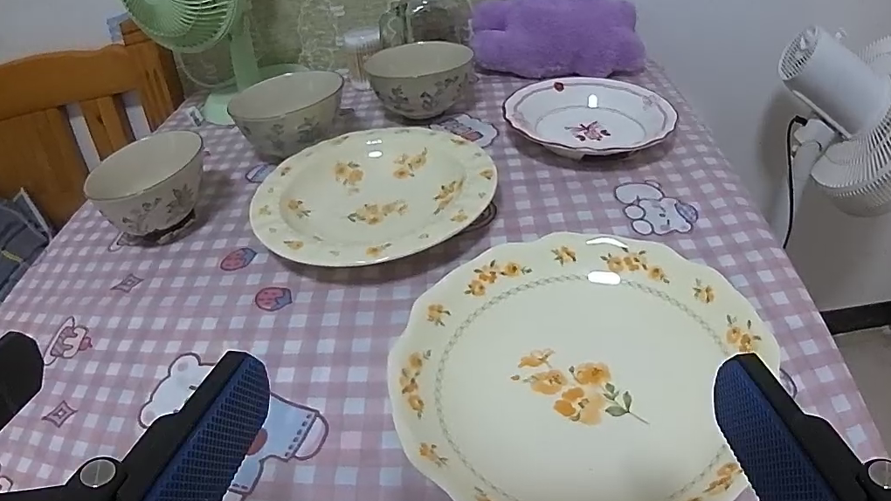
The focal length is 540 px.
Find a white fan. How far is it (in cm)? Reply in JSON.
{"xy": [889, 105], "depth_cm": 57.8}
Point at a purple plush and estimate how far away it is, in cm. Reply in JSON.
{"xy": [540, 33], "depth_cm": 67.1}
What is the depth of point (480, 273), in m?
0.344
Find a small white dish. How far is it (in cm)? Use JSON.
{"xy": [579, 116], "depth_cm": 58.7}
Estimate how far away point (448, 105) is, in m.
0.585
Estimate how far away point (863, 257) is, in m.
1.038
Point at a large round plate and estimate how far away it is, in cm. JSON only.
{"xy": [365, 195], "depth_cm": 47.6}
